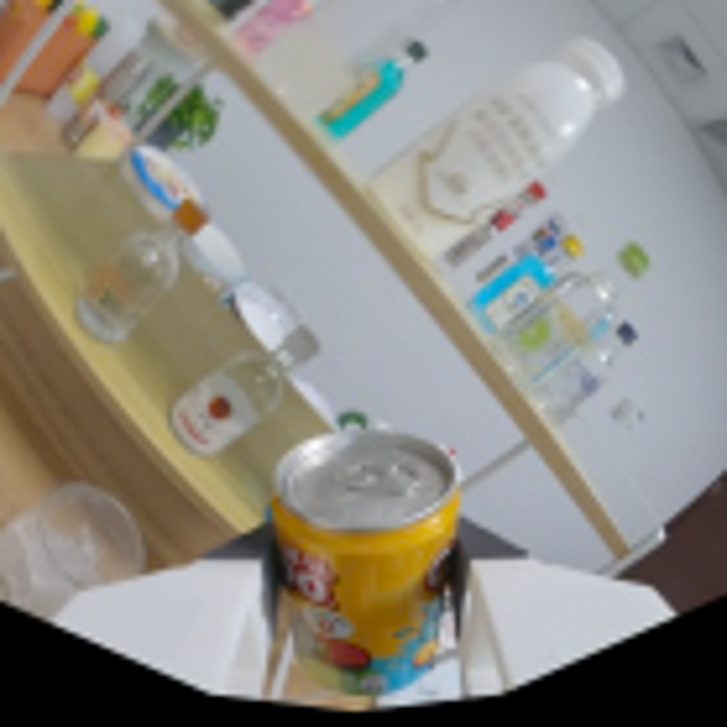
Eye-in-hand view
Where along the depth axis is the spot at pixel <86, 70>, counting from the camera? Round it. Don't use digits. Answer: Fifty-three centimetres.
Tell me how far into the scene the spot at pixel <133, 436> sits, measured from the camera. Round it. Don't use digits. Answer: Twenty-three centimetres.
Say which is nearer to the lens: the spot at pixel <342, 640> or the spot at pixel <583, 332>. Answer: The spot at pixel <342, 640>.
Is the spot at pixel <75, 572> farther from the camera than the spot at pixel <635, 164>? Answer: Nope.
what depth is the spot at pixel <415, 577> at
Round it. Don't use digits. Answer: Ten centimetres.
Find the real distance, not the image one, between the spot at pixel <342, 640> and the spot at pixel <86, 70>. Round it. Don't use digits. Answer: Eighty-two centimetres.
